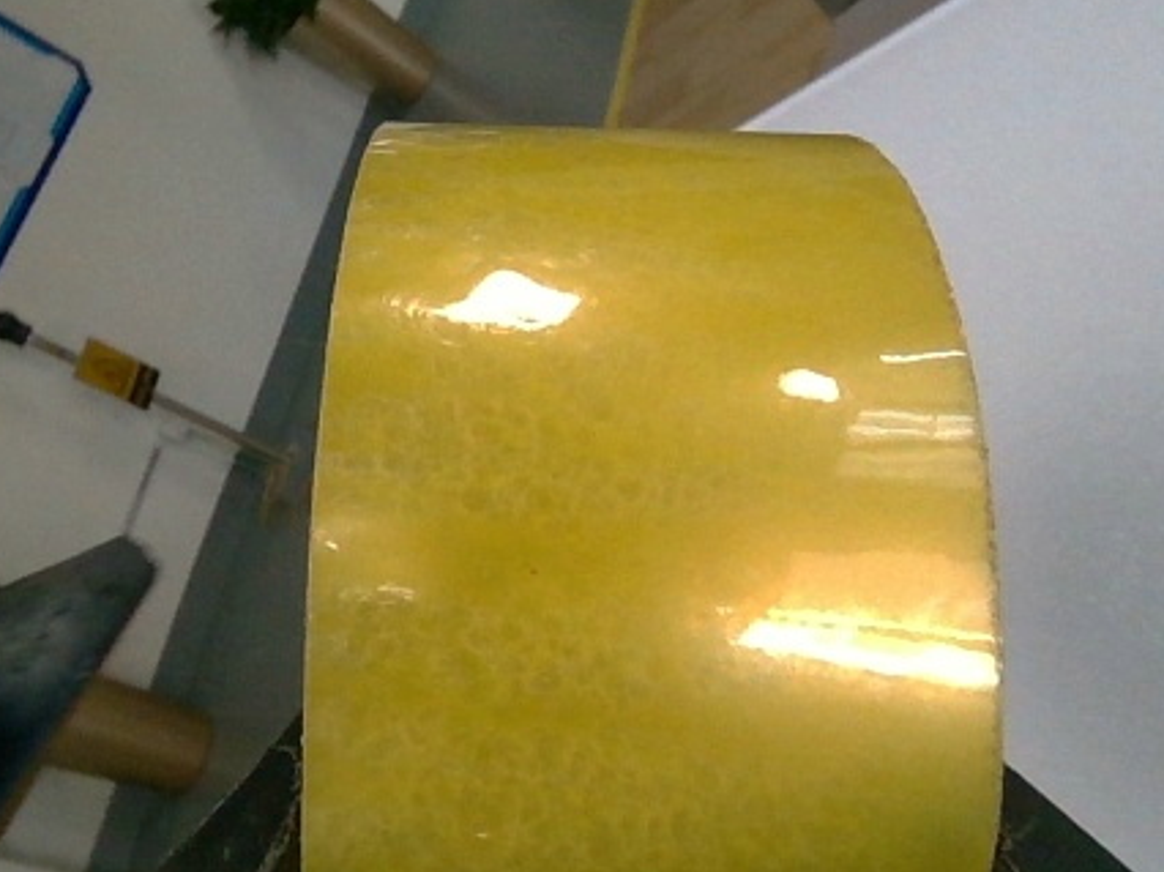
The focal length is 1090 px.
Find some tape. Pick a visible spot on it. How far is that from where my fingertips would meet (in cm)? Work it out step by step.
Where the fingertips would meet: at (615, 720), depth ~ 10.0 cm
Tape: at (651, 627), depth ~ 7.2 cm
Forward = object depth - fingertip depth = 7.2 - 10.0 = -2.8 cm
Right of the fingertips ~ 0.0 cm
Down from the fingertips ~ -1.2 cm
Distance = sqrt(forward**2 + right**2 + down**2) = sqrt((-2.8)**2 + 0.0**2 + (-1.2)**2) = 3.0 cm
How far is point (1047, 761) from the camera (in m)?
0.384
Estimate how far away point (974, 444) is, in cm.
7.7
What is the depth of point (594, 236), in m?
0.083
